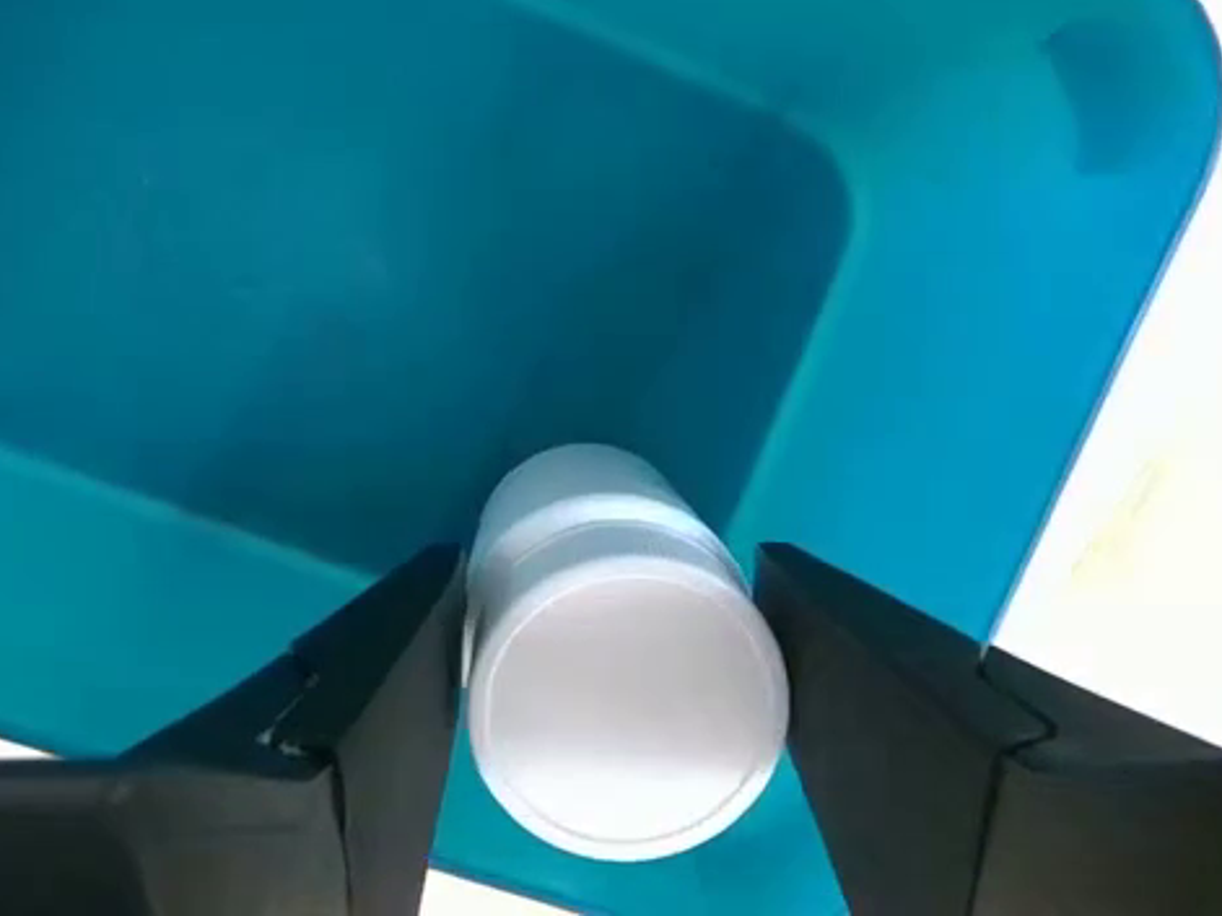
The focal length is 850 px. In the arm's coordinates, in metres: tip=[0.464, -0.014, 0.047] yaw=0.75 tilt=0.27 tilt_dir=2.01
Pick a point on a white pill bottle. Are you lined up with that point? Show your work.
White pill bottle: at (618, 668)
Where the gripper would land: (630, 589)
Gap right in the picture ≈ -0.005 m
Gap up in the picture ≈ -0.002 m
Picture right, in the arm's axes = (cos(yaw), sin(yaw)) = (cos(0.75), sin(0.75)) = (0.732, 0.682)
Picture up, in the arm's axes = (-sin(yaw), cos(yaw)) = (-0.682, 0.732)
Move = gap right · picture right + gap up · picture up = -0.005 · (0.732, 0.682) + (-0.002) · (-0.682, 0.732) = (-0.002, -0.005) m
Goal = tip + move = (0.464, -0.014) + (-0.002, -0.005) = (0.462, -0.019) m
Distance to move = √((-0.002)² + (-0.005)²) = 0.005 m
Lined up (within 0.02 m)? 0.005 < 0.02, so yes
